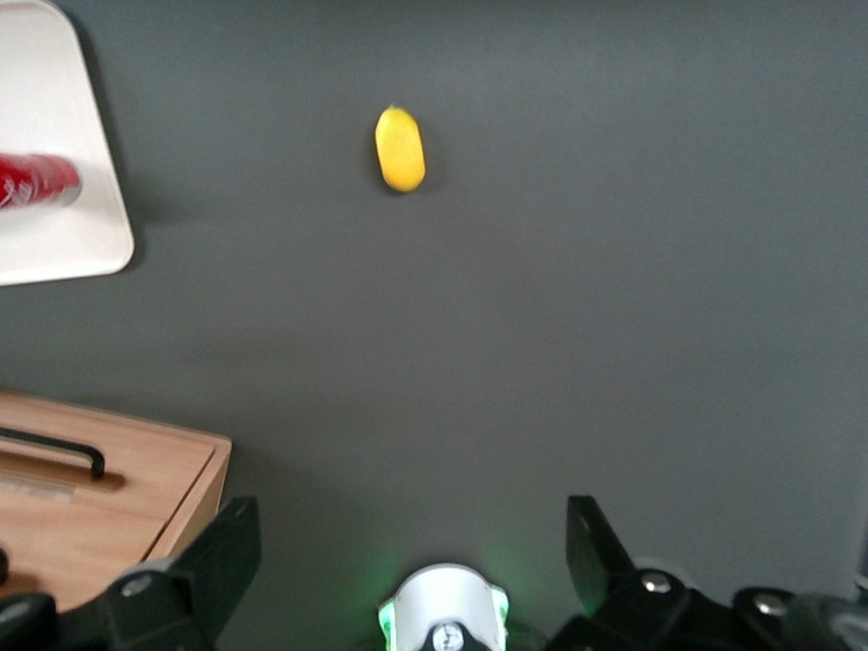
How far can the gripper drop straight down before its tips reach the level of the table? The tips are 466 mm up.
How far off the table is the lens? The camera is at 601 mm.
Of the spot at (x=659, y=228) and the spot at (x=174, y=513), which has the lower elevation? The spot at (x=659, y=228) is lower.
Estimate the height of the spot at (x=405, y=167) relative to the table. Its height is 41 mm.
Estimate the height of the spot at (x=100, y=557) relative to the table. It's 195 mm up.
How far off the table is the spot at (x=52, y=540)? It's 184 mm up.
